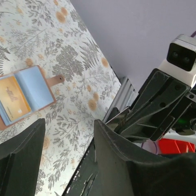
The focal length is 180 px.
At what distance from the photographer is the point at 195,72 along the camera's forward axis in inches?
11.15

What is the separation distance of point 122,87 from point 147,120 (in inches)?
19.06

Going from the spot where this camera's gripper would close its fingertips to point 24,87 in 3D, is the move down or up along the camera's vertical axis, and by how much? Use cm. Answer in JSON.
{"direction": "up", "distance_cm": 4.4}

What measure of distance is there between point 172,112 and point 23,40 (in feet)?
1.20

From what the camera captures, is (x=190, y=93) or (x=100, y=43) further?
(x=100, y=43)

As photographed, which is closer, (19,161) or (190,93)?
(19,161)

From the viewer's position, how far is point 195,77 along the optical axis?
11.42 inches

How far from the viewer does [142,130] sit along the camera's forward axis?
0.29 m

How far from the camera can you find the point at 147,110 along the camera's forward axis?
0.870 ft

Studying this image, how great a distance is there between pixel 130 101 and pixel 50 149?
0.47 metres

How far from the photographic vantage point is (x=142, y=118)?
262 mm

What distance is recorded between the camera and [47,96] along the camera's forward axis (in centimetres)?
41.1

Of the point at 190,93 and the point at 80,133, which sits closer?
the point at 190,93

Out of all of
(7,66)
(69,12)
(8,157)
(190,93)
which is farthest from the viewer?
(69,12)

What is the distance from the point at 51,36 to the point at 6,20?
136 millimetres

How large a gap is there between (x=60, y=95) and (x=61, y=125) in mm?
84

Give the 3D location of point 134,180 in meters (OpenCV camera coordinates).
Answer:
(0.012, 0.029, 0.063)

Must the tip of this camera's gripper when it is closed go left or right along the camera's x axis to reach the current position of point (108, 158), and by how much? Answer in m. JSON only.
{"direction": "right", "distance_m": 0.030}

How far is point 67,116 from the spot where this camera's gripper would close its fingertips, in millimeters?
328

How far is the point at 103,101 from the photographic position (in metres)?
0.62

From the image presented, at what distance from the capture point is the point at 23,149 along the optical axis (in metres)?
0.08

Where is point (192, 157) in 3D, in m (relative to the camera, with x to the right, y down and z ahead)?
(0.020, 0.013, 0.041)

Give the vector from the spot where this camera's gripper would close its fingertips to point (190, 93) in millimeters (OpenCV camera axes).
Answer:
(158, -27, 130)

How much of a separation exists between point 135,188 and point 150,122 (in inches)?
9.19

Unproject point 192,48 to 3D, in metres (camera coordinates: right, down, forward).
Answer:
(0.128, -0.069, 0.262)

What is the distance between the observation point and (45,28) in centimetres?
49.5

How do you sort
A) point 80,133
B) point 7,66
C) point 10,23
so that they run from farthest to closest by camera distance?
1. point 80,133
2. point 10,23
3. point 7,66
